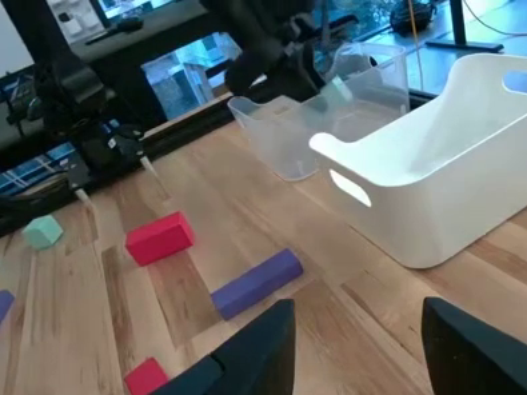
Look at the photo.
<question>Would moving the gripper right in the camera's view bring it closer to the purple block at (278, 271)?</question>
<answer>no</answer>
<question>To close the gap between the red block at (162, 238) and the purple block at (278, 271) by moving only the red block at (162, 238), which way should the arm slide it in the image, left or right?</question>
<answer>right</answer>
<question>Suppose the picture is rotated 270 degrees counterclockwise. Is the red block at (162, 238) then in the bottom or top half?</question>
<answer>top</answer>
<question>Facing the lens head-on, would the white bin at (435, 179) be off to your right or left?</question>
<answer>left</answer>
